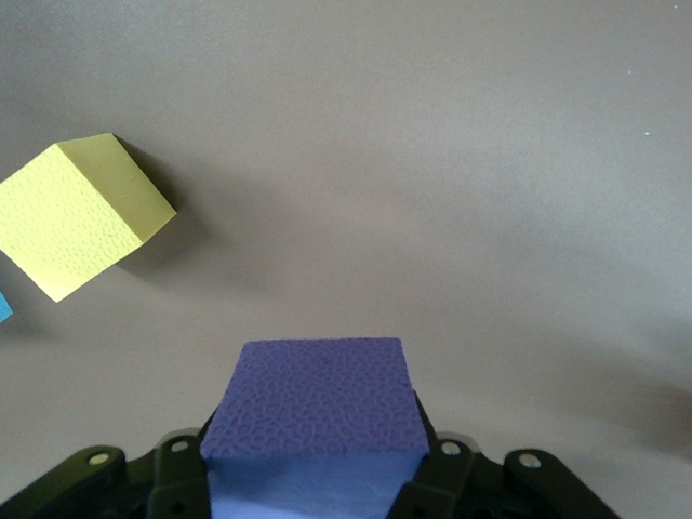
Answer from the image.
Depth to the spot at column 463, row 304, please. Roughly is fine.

315 millimeters

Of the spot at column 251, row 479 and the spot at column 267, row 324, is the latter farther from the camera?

yes

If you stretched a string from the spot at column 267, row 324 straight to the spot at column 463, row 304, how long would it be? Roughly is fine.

147 millimeters

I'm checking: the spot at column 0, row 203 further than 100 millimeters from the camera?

yes

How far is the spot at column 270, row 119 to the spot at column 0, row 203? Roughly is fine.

144 millimeters

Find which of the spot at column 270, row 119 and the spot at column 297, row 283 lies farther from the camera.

the spot at column 297, row 283

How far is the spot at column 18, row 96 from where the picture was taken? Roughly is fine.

239 millimeters

